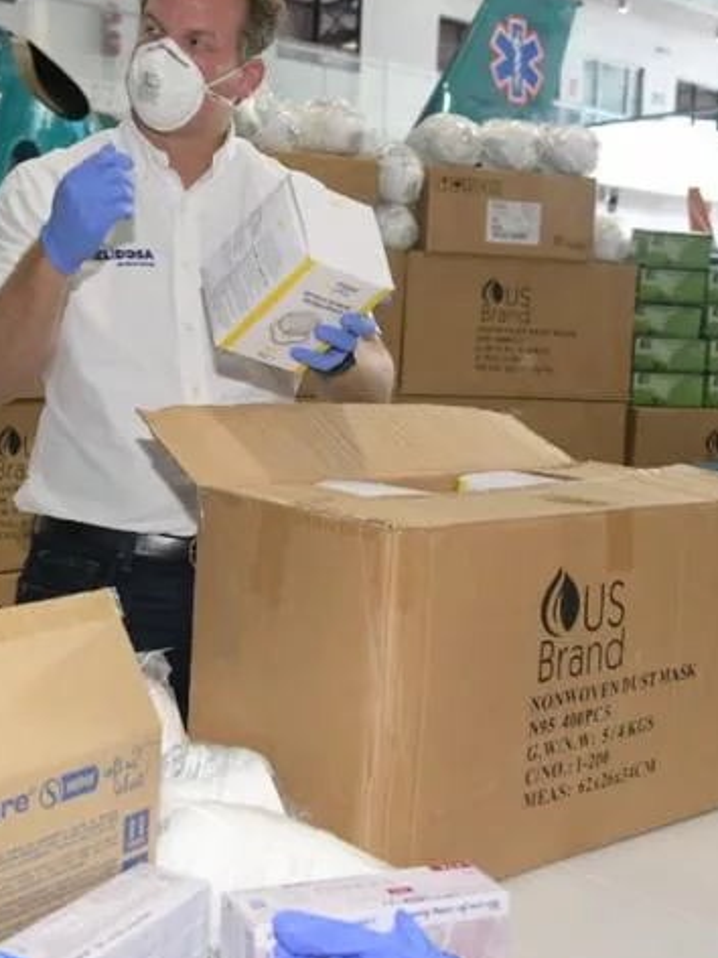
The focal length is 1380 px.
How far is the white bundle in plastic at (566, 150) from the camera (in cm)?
446.9
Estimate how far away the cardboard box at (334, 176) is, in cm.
416.8
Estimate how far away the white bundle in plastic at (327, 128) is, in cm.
429.7
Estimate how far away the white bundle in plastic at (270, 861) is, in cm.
107.3
